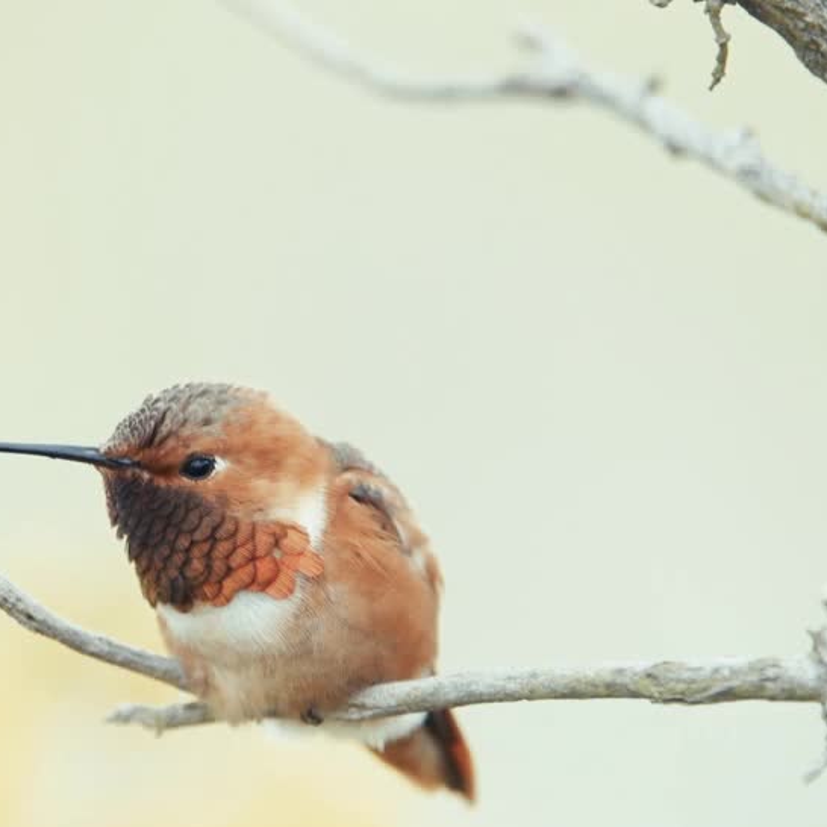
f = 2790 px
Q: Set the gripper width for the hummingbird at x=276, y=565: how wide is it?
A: 0.030 m
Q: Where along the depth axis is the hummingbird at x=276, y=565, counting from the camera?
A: 0.306 m
